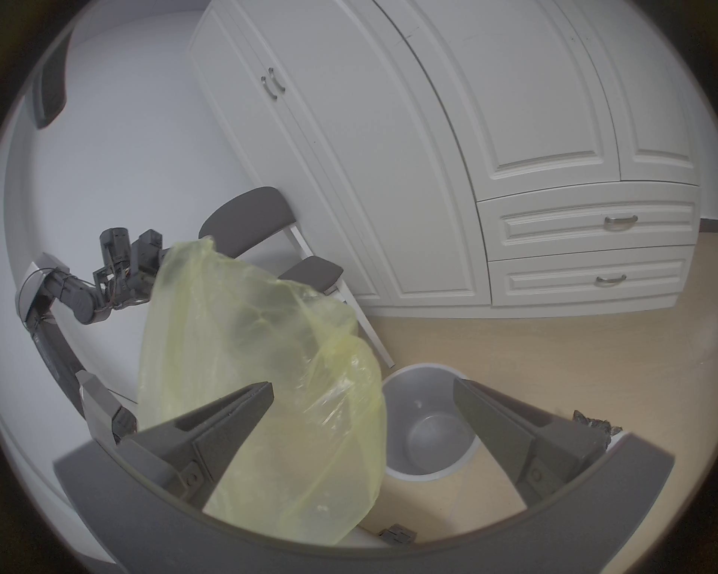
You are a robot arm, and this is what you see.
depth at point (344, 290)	20.9 inches
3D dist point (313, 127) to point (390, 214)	14.4 inches
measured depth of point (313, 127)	18.7 inches
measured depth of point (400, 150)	16.8 inches
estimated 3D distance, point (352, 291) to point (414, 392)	23.0 inches
